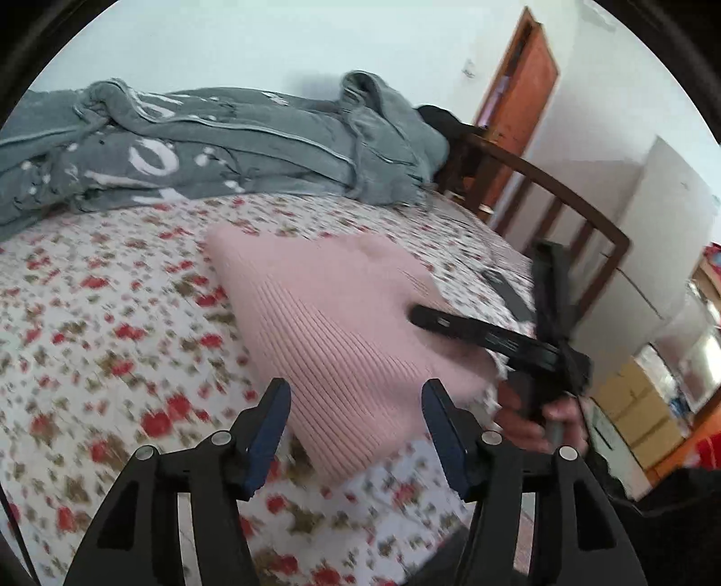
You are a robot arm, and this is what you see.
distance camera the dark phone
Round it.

That's 50 centimetres.

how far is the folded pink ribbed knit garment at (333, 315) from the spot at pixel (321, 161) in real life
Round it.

Roughly 47 centimetres.

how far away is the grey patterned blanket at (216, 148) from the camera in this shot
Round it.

39 centimetres from the camera.

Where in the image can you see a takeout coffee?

There isn't a takeout coffee in this view.

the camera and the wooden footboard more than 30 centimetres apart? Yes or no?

Yes

